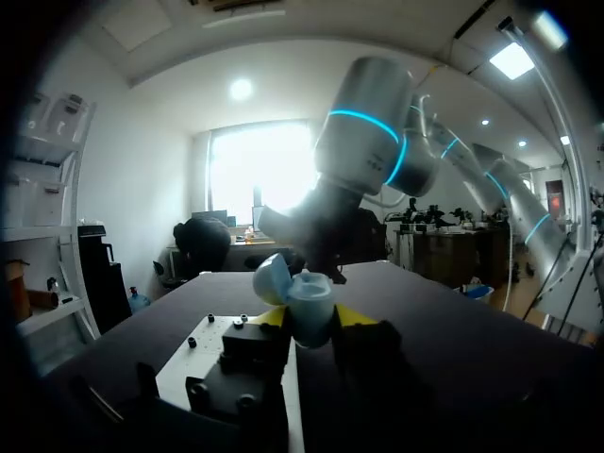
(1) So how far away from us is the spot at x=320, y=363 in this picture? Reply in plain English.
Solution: About 19 cm from the camera.
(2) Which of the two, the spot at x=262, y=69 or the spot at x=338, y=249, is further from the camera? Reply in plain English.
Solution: The spot at x=262, y=69 is farther.
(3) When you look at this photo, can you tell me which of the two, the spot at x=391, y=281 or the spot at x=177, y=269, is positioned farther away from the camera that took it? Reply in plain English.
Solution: The more distant is the spot at x=177, y=269.
